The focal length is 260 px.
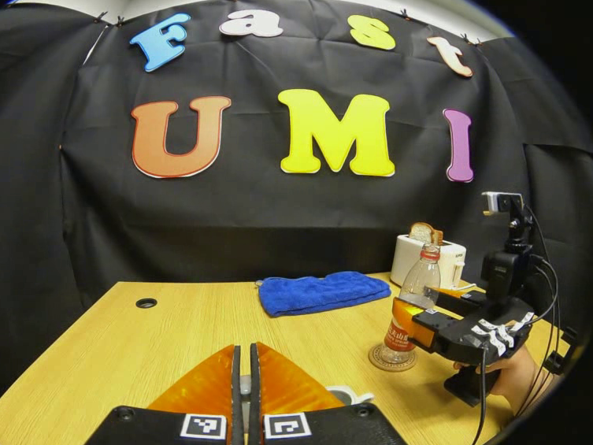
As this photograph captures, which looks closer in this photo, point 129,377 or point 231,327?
point 129,377

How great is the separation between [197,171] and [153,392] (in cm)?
60.0

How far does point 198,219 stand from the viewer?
0.634 metres

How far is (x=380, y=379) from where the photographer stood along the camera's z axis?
11.99 inches

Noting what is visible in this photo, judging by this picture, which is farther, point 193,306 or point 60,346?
point 193,306

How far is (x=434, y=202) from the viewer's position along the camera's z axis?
30.31 inches

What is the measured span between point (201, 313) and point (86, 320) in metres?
0.271

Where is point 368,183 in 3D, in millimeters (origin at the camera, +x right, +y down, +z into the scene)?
(219, -135, 726)

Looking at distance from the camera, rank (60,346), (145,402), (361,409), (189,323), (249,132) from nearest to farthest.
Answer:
1. (361,409)
2. (145,402)
3. (60,346)
4. (189,323)
5. (249,132)

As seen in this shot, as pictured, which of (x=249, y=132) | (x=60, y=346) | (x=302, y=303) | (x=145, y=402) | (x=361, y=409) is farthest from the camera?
(x=249, y=132)

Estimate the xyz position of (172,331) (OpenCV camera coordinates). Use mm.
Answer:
(-230, 237, 397)

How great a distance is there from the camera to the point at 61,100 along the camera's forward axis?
45.8cm

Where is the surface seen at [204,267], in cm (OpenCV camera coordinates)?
(-25.6, 14.2, 65.9)

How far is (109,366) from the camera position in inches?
9.70

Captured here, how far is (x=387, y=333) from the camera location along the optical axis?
35.2 cm

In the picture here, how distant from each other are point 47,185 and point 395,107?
1.140 metres

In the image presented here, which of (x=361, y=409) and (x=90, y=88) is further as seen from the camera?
(x=90, y=88)

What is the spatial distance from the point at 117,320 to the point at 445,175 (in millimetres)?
1062

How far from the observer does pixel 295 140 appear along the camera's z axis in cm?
68.1

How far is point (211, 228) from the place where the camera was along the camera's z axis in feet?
2.108

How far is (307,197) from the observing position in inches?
27.27

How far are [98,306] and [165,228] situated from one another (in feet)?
0.995

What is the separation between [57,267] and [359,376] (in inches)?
33.50
